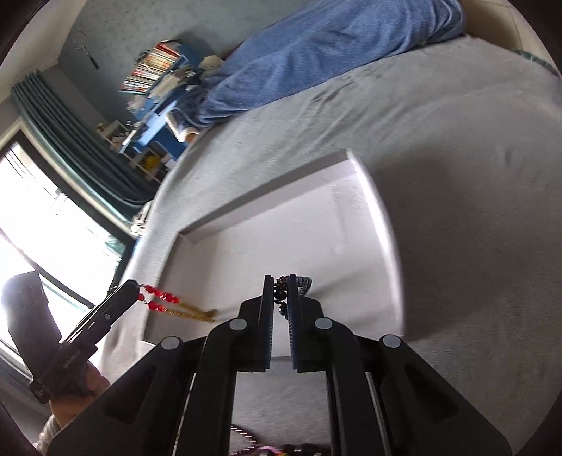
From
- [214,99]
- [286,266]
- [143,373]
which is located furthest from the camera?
[214,99]

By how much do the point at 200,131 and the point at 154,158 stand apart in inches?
55.25

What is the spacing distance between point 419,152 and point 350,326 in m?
0.20

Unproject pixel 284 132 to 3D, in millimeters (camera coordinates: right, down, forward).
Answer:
(9, -202, 431)

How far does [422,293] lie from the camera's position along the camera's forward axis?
12.5cm

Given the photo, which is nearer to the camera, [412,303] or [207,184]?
[412,303]

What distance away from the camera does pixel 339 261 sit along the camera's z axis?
0.595 ft

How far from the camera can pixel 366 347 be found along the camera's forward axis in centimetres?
6.9

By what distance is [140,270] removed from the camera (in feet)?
1.39

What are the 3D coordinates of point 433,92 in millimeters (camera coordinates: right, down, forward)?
(265, -235, 249)

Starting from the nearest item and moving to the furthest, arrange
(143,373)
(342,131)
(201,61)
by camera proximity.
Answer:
(143,373), (342,131), (201,61)

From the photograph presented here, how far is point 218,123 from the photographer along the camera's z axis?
0.87 meters

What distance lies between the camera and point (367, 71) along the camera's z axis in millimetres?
456

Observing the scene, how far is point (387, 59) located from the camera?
0.47 meters

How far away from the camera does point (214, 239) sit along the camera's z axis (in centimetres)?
31.7

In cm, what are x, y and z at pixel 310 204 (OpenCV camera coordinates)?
(3.3, -2.6, 24.2)

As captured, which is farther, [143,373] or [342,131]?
[342,131]

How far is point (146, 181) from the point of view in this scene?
184.8 cm

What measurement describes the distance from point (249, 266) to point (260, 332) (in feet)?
0.54

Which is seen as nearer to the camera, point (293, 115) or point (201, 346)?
point (201, 346)

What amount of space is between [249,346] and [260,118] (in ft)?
2.23

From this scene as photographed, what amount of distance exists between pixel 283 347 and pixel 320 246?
0.10 meters

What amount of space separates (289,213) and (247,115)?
67.3 cm
